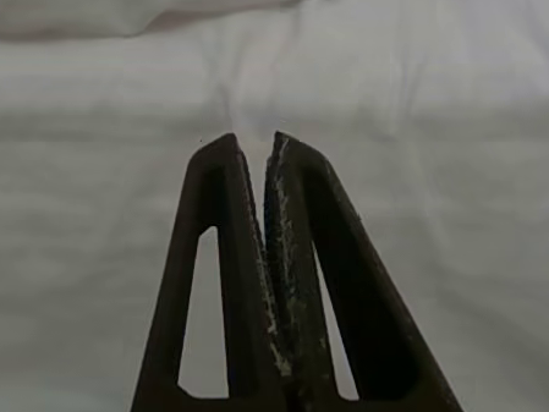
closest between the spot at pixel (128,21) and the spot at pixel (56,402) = the spot at pixel (128,21)
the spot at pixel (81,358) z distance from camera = 41.0 cm
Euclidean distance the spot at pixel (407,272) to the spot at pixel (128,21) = 17.4 cm
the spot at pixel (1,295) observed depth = 38.2 cm
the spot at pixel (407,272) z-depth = 38.2 cm
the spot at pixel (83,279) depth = 37.5 cm
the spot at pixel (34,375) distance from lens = 41.7 cm
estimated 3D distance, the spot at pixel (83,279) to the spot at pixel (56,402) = 9.5 cm
